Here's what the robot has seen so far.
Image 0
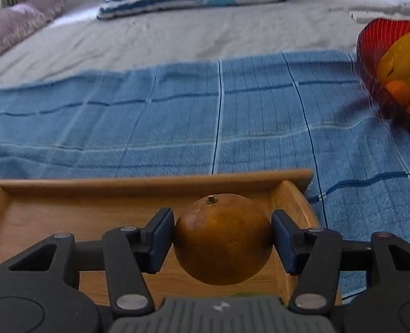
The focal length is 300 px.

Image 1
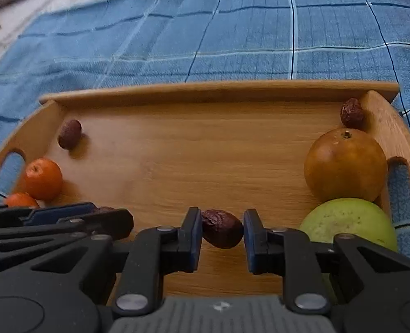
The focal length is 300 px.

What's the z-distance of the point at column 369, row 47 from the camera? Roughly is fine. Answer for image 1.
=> 282 millimetres
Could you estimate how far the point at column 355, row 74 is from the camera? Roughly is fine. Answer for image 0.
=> 416 millimetres
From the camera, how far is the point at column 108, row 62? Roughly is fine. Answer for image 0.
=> 622 millimetres
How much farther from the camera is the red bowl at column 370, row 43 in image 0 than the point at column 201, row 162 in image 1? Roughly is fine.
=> 125 millimetres
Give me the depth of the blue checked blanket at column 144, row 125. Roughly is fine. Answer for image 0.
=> 391 millimetres
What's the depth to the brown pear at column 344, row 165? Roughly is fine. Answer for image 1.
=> 157 millimetres
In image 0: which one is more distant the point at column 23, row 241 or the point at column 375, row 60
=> The point at column 375, row 60
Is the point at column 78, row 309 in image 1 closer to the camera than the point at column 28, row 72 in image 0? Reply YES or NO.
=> YES
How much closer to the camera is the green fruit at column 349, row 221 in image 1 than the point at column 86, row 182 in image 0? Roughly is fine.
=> 169 millimetres
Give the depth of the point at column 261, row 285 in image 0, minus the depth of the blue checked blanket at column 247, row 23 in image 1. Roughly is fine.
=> -137 millimetres
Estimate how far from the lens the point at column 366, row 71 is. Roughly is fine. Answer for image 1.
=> 263 millimetres
